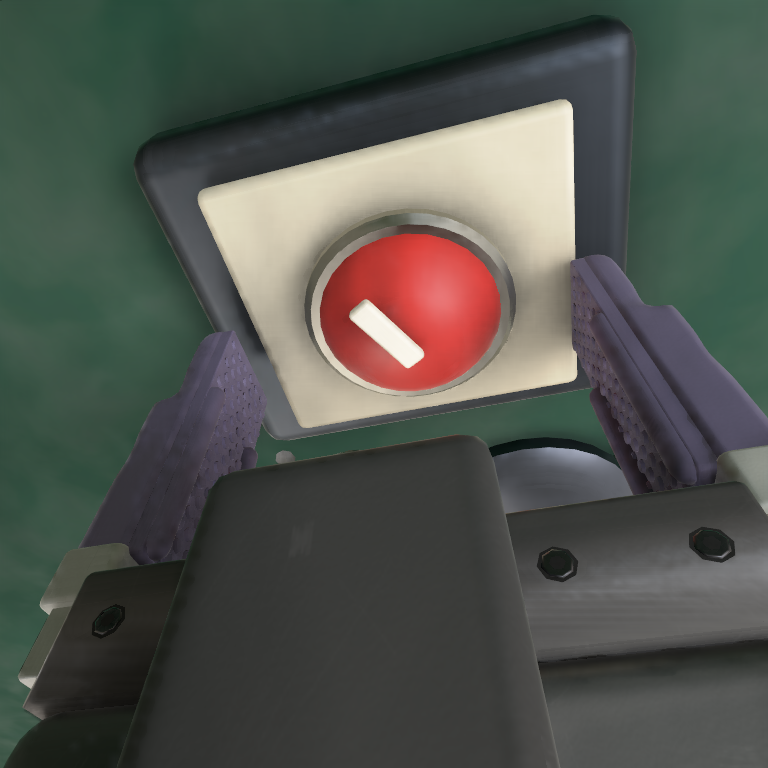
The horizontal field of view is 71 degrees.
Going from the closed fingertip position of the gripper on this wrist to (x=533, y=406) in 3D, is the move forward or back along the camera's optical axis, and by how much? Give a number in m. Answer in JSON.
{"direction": "forward", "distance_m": 0.058}

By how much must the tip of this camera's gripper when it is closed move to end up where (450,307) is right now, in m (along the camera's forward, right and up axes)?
(-0.027, 0.010, 0.005)

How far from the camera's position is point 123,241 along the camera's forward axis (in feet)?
0.57

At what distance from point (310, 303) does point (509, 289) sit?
0.05 meters

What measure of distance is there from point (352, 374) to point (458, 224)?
5.3 centimetres

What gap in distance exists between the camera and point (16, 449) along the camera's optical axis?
232mm

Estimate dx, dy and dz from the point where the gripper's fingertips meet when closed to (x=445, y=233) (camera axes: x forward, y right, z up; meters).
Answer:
(-0.027, 0.009, 0.023)

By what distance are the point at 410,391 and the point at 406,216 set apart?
54 mm

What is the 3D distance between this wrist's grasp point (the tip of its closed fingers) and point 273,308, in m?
0.04

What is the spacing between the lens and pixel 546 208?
0.14 m

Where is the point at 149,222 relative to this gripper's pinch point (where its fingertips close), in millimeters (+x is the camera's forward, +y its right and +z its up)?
(11, -80, 37)

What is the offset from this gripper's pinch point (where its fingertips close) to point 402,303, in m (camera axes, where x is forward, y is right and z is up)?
(-0.028, -0.002, 0.005)

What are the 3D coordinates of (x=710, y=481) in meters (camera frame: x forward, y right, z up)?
(0.085, 0.052, -0.015)

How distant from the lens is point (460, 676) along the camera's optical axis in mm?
37

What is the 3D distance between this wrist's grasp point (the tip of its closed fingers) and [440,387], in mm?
19

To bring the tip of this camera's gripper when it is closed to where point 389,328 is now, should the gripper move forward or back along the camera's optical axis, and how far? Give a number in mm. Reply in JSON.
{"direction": "back", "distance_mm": 32}

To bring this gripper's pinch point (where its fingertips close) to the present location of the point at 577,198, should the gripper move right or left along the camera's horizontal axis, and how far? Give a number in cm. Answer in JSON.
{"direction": "right", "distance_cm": 4.5}

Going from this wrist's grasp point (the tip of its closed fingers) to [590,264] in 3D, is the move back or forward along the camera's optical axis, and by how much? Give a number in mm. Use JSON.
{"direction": "back", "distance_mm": 21}

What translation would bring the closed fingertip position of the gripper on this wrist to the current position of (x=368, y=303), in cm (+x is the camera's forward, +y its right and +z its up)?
(-3.5, -1.0, 0.4)

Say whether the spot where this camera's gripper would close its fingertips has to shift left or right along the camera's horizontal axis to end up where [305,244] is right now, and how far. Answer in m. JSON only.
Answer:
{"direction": "left", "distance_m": 0.027}
